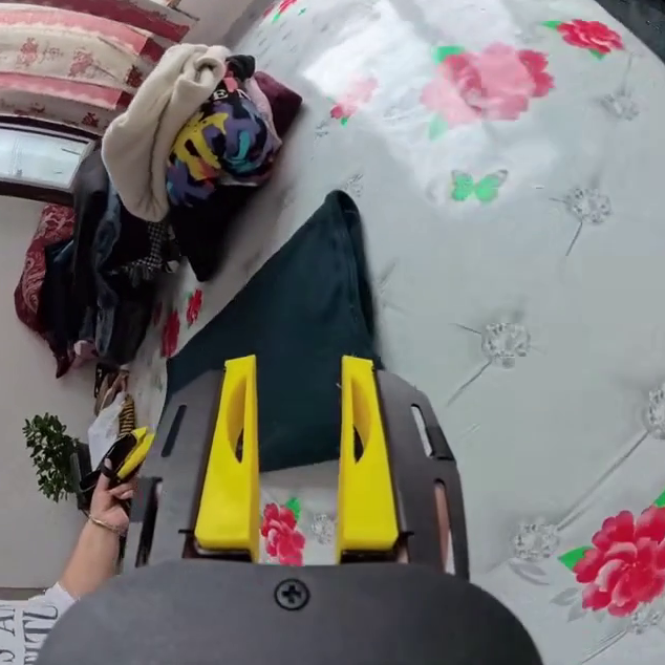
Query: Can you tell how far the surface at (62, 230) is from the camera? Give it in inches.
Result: 46.3 inches
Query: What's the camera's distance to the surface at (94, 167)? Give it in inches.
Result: 18.1 inches
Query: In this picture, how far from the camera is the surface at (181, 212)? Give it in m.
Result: 0.437 metres
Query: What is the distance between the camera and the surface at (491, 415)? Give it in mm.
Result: 192 millimetres
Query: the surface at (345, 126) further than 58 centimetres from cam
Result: No
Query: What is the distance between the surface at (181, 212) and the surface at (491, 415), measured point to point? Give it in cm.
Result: 51.2 centimetres
